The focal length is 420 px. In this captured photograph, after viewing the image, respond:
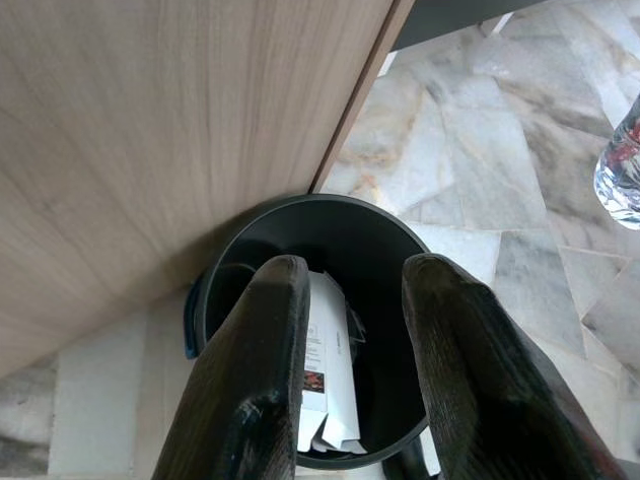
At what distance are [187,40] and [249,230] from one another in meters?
0.28

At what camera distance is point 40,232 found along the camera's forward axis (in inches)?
10.63

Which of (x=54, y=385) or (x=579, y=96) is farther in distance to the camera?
(x=579, y=96)

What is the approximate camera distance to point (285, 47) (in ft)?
0.83

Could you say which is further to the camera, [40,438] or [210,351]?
[40,438]

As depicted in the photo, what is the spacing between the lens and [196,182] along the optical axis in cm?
34.0

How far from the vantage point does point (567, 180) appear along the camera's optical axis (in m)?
1.00

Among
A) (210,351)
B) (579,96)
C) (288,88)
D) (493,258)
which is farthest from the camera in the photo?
(579,96)

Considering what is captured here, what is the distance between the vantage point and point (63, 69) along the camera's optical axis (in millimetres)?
173

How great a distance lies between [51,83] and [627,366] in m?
1.08

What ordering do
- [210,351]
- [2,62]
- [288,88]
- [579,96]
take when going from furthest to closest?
[579,96] → [288,88] → [2,62] → [210,351]

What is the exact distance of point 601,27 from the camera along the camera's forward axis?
1.26 metres

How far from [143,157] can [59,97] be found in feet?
0.27

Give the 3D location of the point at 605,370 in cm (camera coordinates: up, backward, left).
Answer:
(-27.3, -84.3, -59.4)

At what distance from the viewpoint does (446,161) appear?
935 millimetres

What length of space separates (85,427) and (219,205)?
44.2 cm

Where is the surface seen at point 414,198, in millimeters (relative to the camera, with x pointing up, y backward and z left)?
(89, -879, -203)

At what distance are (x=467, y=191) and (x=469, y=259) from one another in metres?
0.16

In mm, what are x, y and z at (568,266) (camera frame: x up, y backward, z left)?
(-59, -912, -559)

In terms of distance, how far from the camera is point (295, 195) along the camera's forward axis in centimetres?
52.9

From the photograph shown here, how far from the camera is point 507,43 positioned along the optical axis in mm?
1127

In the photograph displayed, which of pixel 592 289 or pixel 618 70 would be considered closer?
pixel 592 289

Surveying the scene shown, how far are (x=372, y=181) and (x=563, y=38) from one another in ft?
2.75
